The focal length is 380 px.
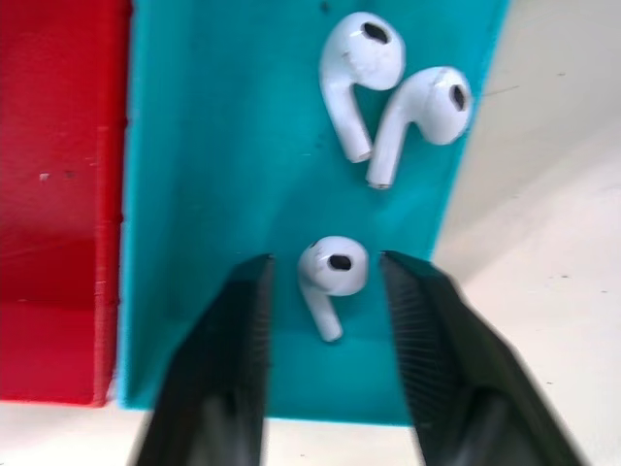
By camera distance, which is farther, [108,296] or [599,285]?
[599,285]

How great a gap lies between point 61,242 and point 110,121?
2.02 inches

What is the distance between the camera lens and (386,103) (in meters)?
0.10

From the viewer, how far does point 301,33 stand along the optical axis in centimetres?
9.4

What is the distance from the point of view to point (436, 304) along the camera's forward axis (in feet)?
0.23

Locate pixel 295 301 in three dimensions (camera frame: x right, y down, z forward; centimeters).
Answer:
(-0.3, 2.1, 11.5)

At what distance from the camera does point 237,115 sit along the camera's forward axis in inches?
3.92

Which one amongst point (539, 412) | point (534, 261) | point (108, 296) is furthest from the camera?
point (534, 261)

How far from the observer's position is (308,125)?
0.10 meters

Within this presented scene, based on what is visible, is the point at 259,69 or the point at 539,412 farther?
the point at 259,69

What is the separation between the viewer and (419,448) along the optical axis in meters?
0.07

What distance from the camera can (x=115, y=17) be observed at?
0.247 ft

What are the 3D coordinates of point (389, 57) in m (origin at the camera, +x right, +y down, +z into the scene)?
(0.019, -0.039, 0.085)

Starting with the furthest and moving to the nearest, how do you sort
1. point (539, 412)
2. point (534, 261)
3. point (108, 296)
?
point (534, 261), point (108, 296), point (539, 412)

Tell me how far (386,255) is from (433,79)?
1.67 inches

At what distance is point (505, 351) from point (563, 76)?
0.08 metres

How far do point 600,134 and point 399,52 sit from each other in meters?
0.07

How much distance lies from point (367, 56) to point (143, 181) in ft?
0.18

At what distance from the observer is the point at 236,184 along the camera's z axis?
105mm

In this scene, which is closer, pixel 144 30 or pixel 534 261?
pixel 144 30

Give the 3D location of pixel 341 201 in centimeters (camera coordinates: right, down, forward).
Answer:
(1.0, -0.9, 10.9)

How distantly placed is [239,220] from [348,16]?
5.8 cm

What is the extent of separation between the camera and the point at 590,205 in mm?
122
